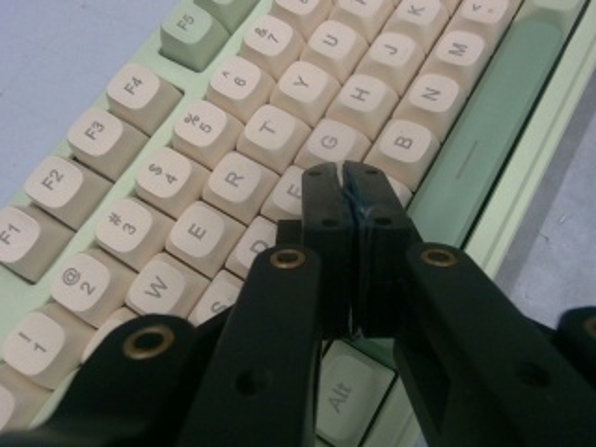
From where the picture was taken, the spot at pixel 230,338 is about 0.060 m away.
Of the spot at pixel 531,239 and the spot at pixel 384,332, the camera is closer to the spot at pixel 384,332.
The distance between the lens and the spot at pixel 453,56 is 0.123 m.
